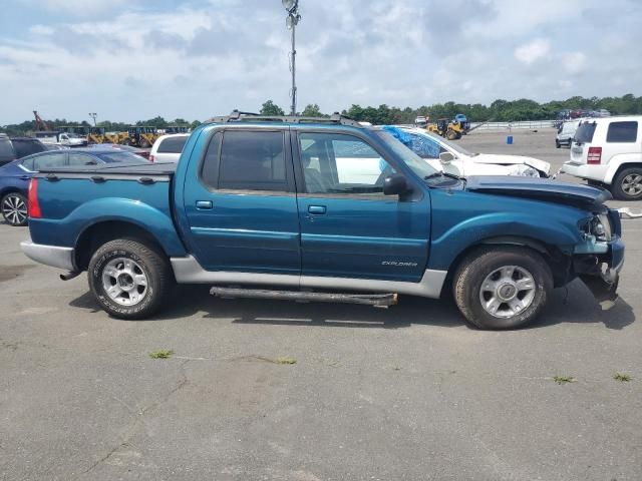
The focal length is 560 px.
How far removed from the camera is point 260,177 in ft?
16.5

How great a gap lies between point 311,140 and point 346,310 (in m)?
1.69

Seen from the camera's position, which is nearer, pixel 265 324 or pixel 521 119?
pixel 265 324

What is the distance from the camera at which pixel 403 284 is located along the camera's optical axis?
497cm

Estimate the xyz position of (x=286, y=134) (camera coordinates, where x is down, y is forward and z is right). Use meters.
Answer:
(-0.95, 5.06, -0.31)

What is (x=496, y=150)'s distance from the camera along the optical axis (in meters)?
32.3

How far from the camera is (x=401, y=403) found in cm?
373

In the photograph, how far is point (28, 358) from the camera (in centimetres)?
454

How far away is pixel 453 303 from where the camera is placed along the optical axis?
19.0ft

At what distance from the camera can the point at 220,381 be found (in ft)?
13.4

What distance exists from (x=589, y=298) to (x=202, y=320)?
3.93 meters

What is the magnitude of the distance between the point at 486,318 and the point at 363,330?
1068 millimetres

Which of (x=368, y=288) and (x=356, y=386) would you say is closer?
(x=356, y=386)

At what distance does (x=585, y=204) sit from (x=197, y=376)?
3.58 metres

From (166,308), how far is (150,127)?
4502 centimetres

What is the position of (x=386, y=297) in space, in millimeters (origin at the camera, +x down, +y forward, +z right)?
(486, 4836, 563)

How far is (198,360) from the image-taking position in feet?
14.6

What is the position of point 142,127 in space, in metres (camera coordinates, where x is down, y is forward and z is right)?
(-9.25, 46.22, -14.59)

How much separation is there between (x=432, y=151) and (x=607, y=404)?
8.22 m

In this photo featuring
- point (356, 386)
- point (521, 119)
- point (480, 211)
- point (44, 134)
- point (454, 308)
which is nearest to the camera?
point (356, 386)

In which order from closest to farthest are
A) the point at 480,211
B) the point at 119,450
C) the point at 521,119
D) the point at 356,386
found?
the point at 119,450 < the point at 356,386 < the point at 480,211 < the point at 521,119

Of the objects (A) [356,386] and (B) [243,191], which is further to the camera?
(B) [243,191]

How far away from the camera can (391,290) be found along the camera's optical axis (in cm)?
497
